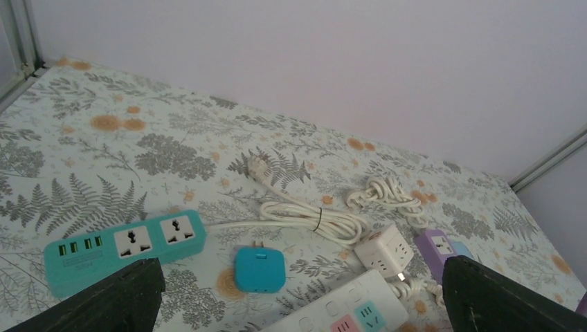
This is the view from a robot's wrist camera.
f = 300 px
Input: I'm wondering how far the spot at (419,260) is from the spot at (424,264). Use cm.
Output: 1.0 cm
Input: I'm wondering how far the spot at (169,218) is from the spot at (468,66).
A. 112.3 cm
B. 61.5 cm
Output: B.
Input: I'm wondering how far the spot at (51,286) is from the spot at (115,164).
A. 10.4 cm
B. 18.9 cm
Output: B.
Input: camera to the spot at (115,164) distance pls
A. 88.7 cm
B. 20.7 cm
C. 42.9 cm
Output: C.
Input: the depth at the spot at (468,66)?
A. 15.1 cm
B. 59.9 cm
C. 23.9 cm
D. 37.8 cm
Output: B.
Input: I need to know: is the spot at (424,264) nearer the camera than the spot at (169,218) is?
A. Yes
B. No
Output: B.
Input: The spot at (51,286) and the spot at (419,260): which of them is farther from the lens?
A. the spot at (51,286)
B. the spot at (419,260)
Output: B.
